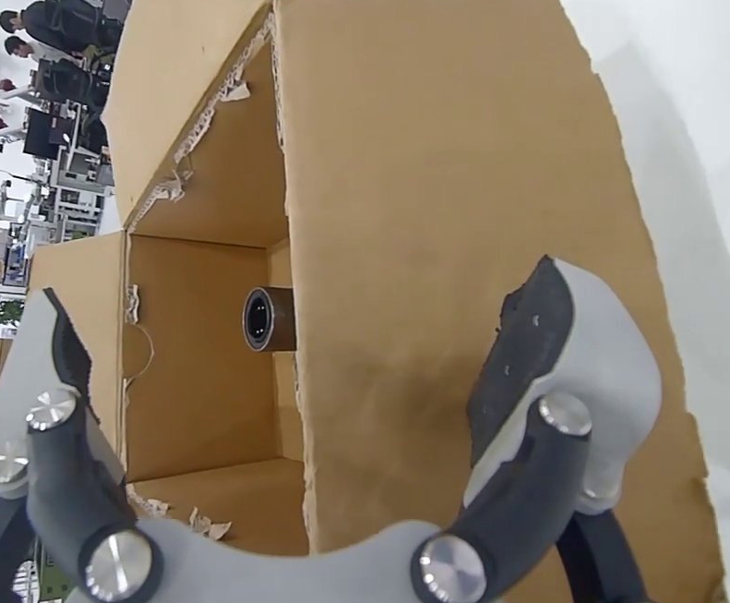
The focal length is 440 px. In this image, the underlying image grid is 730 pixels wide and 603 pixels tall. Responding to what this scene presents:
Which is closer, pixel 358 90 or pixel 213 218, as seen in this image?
pixel 358 90

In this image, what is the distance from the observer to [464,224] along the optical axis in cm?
15.0

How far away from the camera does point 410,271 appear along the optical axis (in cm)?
14.4

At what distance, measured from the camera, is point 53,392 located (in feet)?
0.25

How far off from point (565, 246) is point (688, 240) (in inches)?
3.28

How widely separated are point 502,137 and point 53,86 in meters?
4.51

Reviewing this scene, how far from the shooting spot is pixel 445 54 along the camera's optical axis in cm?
16.2

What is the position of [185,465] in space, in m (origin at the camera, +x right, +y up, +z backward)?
(-0.161, -0.148, -0.383)

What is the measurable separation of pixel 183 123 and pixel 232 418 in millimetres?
282

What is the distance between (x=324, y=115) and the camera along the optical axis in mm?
149

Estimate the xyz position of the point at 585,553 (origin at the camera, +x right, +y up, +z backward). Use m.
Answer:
(0.038, -0.044, -0.082)

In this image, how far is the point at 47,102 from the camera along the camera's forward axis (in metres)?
3.54

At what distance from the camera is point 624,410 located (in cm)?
8.3

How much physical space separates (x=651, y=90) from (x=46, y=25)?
4.36 m

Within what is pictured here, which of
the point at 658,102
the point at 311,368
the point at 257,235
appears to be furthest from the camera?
the point at 257,235

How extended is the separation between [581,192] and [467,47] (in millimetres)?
69

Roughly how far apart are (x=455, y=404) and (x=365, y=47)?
130 millimetres

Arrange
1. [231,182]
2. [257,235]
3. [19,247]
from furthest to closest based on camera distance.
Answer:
[19,247]
[257,235]
[231,182]

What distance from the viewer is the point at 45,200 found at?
4450 millimetres

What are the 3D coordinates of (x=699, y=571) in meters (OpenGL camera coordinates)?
(0.103, -0.083, -0.144)

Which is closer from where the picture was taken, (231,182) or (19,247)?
(231,182)

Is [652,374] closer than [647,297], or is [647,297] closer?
[652,374]

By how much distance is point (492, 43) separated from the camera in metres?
0.17
